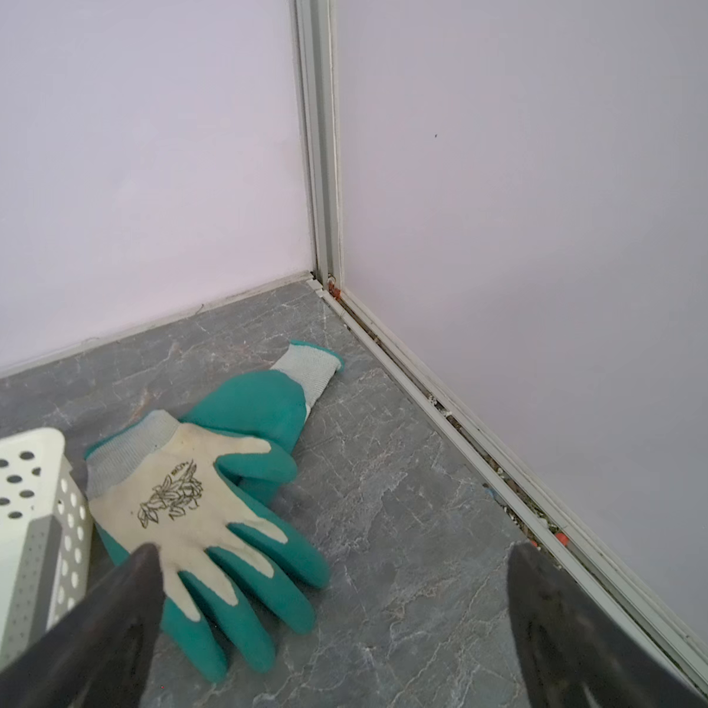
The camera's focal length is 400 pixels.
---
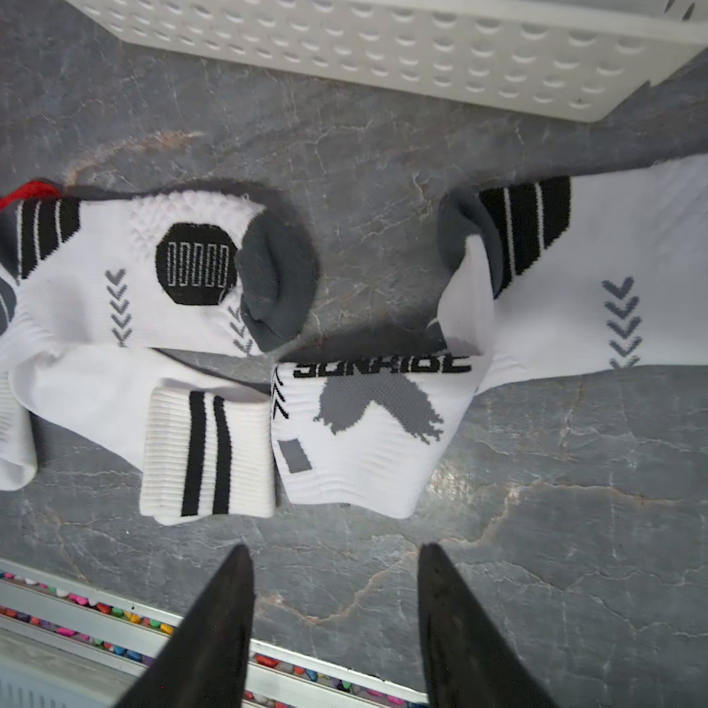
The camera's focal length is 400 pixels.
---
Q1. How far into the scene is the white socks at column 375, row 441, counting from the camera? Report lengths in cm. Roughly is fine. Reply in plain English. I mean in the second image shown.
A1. The camera is separated from the white socks at column 375, row 441 by 19 cm.

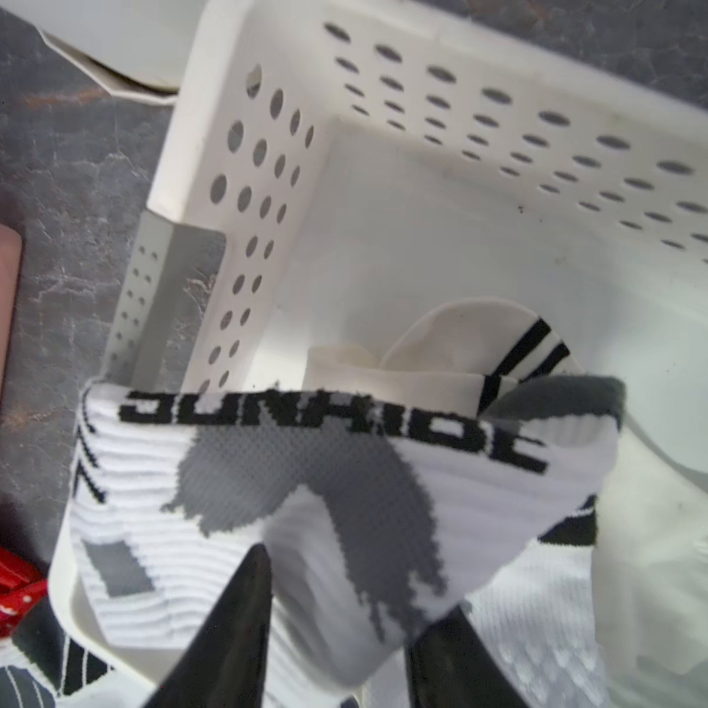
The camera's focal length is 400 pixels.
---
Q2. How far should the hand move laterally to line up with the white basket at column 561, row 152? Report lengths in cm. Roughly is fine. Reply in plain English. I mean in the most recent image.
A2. Compared with the fingertips, the white basket at column 561, row 152 sits off to the side by 7 cm to the right.

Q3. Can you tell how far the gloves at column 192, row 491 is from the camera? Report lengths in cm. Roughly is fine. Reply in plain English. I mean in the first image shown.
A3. The depth of the gloves at column 192, row 491 is 27 cm.

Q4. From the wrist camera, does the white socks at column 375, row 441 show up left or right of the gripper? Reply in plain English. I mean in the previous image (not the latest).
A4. With respect to the fingers, the white socks at column 375, row 441 is located on the right.

